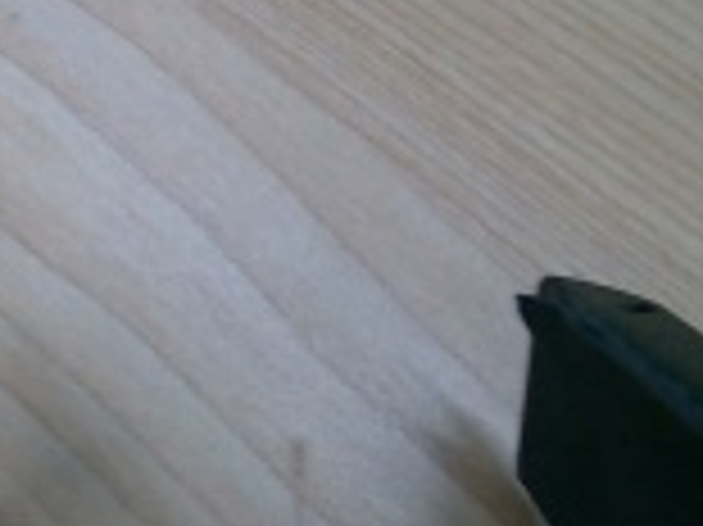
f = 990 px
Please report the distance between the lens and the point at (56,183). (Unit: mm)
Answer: About 126 mm
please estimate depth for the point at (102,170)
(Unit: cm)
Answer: About 12.8 cm
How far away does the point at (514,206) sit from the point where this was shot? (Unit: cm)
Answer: About 13.5 cm
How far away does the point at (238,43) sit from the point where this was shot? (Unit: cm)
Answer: About 14.1 cm
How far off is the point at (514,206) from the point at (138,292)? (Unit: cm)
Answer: About 5.0 cm
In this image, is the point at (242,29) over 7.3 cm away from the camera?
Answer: Yes
